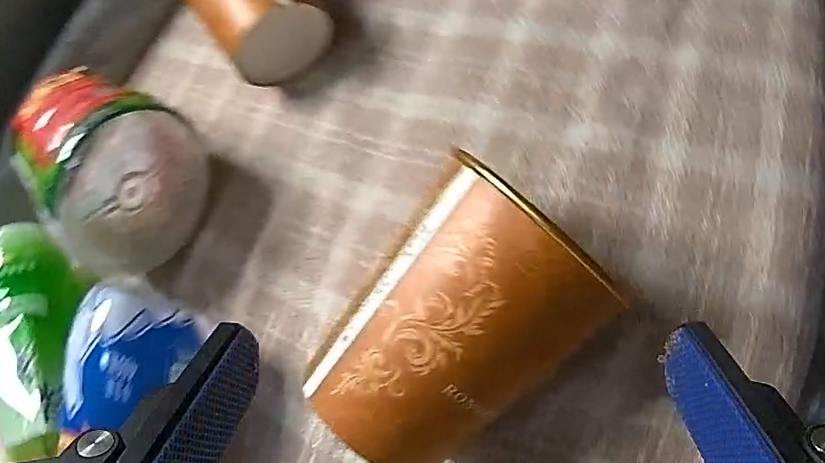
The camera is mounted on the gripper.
(1) Does the orange paper cup at (485,297) fit in 3 cm of space side to side?
a) No
b) Yes
Solution: a
(2) What's the camera's distance to the green bottle at (29,293)?
a) 40 cm
b) 20 cm
Solution: b
(3) distance from camera to the plaid blanket at (624,44)?
a) 10 cm
b) 23 cm
Solution: b
(4) camera to the orange paper cup at (485,297) distance pls
a) 33 cm
b) 8 cm
c) 13 cm
d) 21 cm
Solution: c
